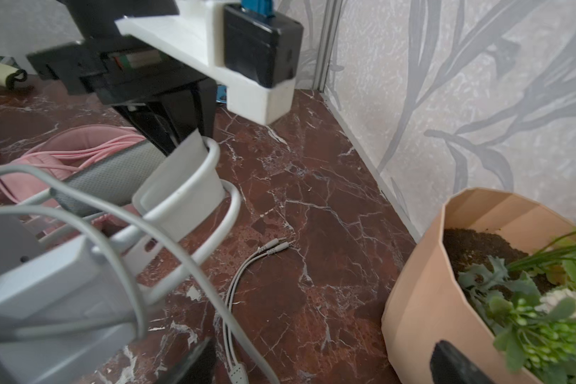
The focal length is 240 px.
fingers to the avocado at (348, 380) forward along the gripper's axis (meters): Not visible
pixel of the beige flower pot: (430, 294)
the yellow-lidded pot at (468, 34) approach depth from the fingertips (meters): Not in the image
